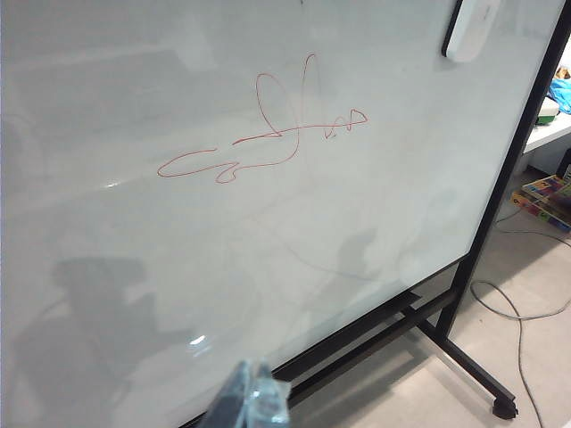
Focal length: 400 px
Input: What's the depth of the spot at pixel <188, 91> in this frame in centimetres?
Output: 38.5 centimeters
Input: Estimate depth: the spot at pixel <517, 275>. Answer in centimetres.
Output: 156.6 centimeters
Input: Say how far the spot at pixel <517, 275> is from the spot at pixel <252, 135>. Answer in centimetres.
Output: 147.4 centimeters
